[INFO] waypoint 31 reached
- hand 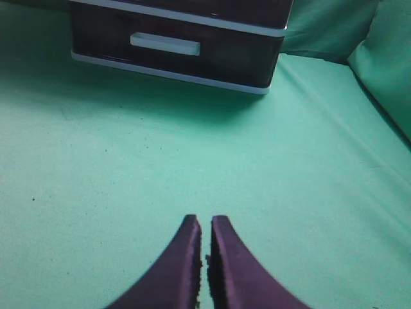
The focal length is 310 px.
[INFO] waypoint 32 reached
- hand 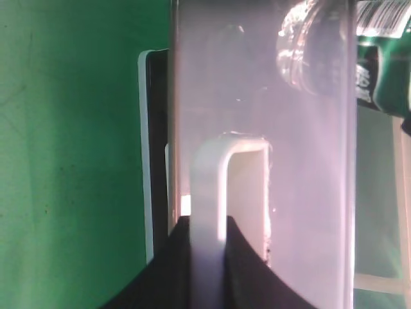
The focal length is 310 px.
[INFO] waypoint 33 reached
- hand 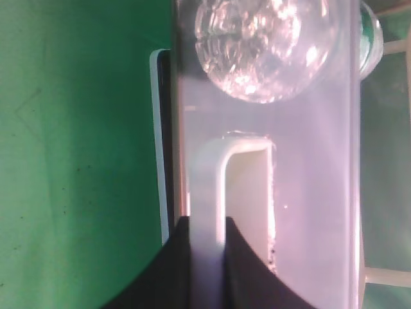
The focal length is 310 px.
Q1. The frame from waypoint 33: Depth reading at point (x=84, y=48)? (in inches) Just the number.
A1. 12.1

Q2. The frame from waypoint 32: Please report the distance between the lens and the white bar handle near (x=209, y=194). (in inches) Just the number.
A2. 3.7

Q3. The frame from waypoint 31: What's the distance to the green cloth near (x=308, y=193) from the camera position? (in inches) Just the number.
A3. 13.1

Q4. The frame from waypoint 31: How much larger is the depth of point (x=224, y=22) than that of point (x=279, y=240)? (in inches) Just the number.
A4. 6.1

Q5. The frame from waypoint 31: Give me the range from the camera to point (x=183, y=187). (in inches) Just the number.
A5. 12.4

